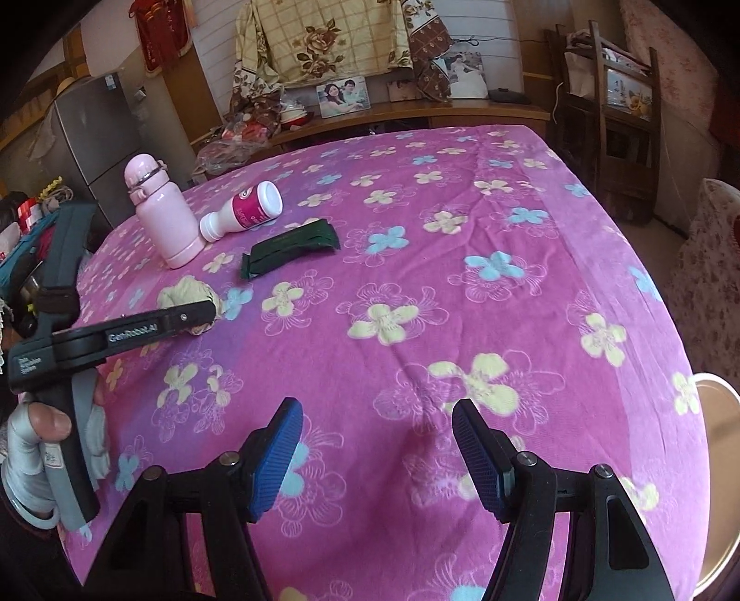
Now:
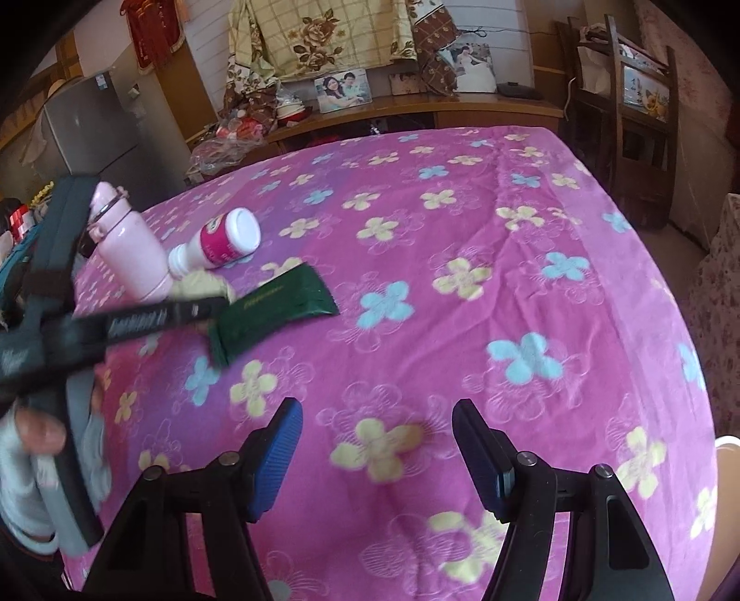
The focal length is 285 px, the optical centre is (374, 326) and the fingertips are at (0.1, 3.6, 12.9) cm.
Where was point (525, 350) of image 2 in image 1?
[493, 261]
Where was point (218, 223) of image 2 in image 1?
[249, 191]
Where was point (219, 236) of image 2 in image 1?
[251, 201]
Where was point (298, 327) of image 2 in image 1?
[319, 258]
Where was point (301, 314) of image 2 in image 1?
[322, 246]
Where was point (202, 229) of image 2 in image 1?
[234, 196]
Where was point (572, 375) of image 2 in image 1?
[532, 276]
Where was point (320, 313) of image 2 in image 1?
[336, 246]
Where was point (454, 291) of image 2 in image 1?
[439, 229]
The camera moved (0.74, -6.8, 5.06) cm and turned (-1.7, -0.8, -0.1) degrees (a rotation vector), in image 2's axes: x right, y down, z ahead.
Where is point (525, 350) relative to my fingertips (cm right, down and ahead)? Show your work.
Same point in image 1: (493, 261)
Lens distortion: too large to triangulate
Depth ≈ 14.4 cm
Right of the camera ≈ 8.5 cm
Down from the camera ≈ 1.4 cm
Offset = (right, down, depth) - fingertips = (8.5, 1.4, 14.4) - (0.1, 3.6, 12.9) = (8.4, -2.2, 1.5) cm
Is that point where the fingertips would close? no
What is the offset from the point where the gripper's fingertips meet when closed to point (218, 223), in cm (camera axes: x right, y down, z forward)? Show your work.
Same point in image 1: (249, 191)
Lens distortion: too large to triangulate
Depth ≈ 23.3 cm
Right of the camera ≈ -15.2 cm
Down from the camera ≈ -10.0 cm
Offset = (right, down, depth) - fingertips = (-15.2, -10.0, 23.3) - (0.1, 3.6, 12.9) = (-15.3, -13.6, 10.4) cm
Is that point where the fingertips would close? no
